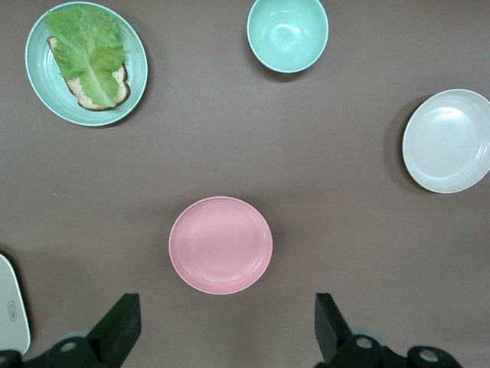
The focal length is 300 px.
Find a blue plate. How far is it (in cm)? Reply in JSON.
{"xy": [48, 83], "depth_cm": 51.1}
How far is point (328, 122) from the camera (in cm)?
56.1
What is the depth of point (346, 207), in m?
0.592
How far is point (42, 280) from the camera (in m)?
0.584
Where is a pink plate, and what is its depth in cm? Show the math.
Location: (220, 244)
Endpoints: (169, 245), (272, 245)
Size in the image = 272 - 169 = 103 px
Physical size ≈ 19.6 cm
Distance from the camera = focal length × physical size / size in the image = 300 × 19.6 / 103 = 57.1 cm
